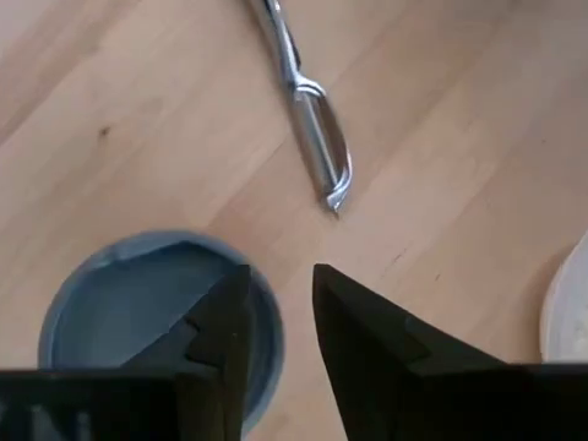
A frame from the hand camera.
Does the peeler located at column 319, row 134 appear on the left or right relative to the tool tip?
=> Confirmed: right.
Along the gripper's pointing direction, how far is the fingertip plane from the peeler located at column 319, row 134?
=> The peeler located at column 319, row 134: 9.0cm.
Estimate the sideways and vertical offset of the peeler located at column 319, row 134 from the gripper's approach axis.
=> Go 2.2cm right and 2.9cm up.
